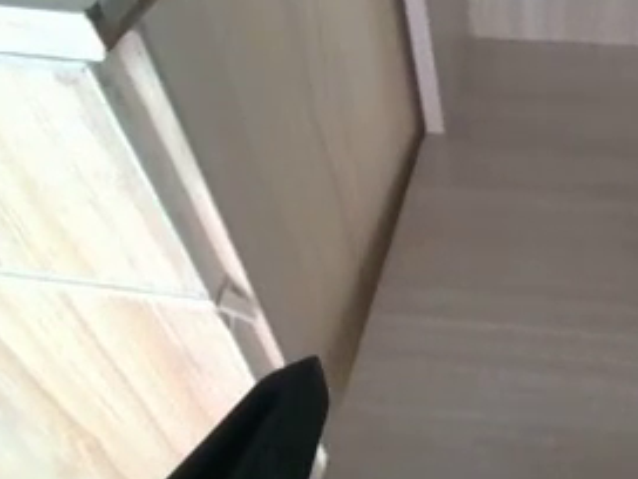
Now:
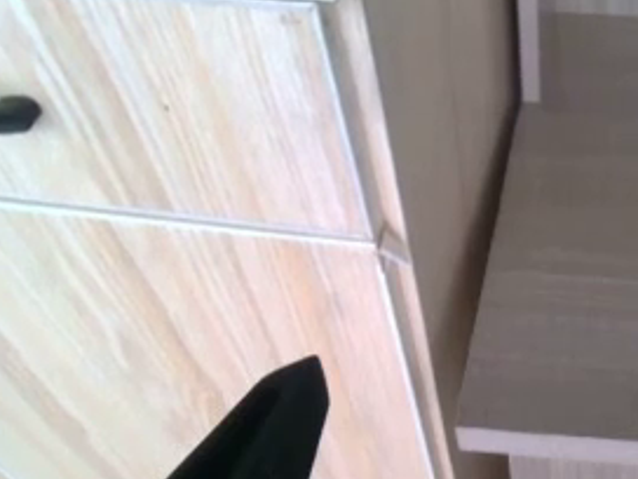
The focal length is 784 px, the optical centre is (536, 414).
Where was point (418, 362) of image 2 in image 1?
hidden
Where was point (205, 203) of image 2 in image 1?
[31, 259]
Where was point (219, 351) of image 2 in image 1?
[85, 401]
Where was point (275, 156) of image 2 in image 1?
[89, 214]
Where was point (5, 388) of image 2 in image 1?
out of view
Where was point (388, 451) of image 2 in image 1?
out of view
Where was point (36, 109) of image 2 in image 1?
out of view
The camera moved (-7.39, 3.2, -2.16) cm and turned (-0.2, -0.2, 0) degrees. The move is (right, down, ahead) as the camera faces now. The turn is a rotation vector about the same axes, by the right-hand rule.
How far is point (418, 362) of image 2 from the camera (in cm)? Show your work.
In image 1: hidden, so can't triangulate
Depth by eye ≈ 51.2 cm
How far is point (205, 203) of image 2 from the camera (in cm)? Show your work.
In image 1: (31, 259)
Lens distortion: small
Without the rotation = (31, 259) rotated by (0.2, 0.2, 0) degrees = (35, 257)
Shift in x = 35 − 205 = -170 px
Pixels from centre = 35 − 536 = -501 px
Depth = (focal length × move right − pixels from centre × move ahead) ÷ shift = (784 × (-7.39) − (-501) × (-2.16)) ÷ (-170) = (-5793.76 − 1082.16) ÷ (-170) = -6875.92 ÷ (-170) = 40.4 cm
